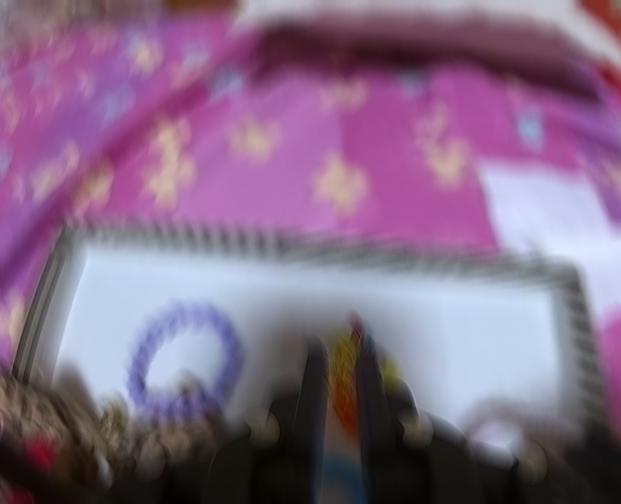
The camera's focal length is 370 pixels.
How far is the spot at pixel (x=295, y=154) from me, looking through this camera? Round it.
Approx. 27 cm
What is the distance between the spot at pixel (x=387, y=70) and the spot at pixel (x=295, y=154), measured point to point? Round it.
Approx. 15 cm
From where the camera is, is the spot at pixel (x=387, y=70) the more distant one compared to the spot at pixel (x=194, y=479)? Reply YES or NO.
YES
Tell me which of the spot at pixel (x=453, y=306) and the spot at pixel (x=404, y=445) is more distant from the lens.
The spot at pixel (x=453, y=306)
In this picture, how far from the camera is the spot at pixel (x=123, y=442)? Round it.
Approx. 15 cm
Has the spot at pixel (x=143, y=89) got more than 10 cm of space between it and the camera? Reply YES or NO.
YES
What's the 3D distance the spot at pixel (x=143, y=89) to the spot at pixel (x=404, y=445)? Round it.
Approx. 37 cm
